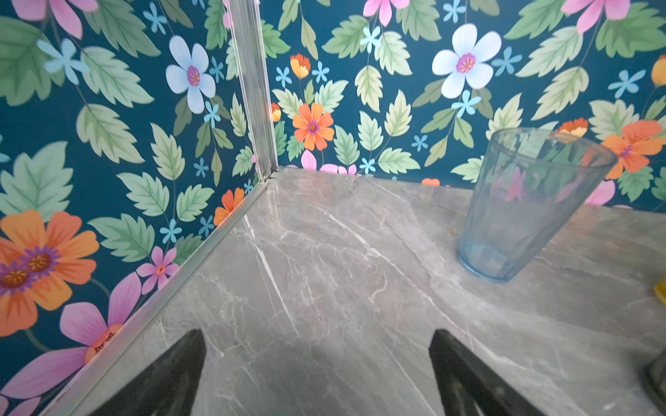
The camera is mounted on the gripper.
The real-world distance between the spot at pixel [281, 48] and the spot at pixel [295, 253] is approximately 344 millimeters.
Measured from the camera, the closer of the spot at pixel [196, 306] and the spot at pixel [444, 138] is the spot at pixel [196, 306].
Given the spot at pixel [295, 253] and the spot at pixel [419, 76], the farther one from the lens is the spot at pixel [419, 76].
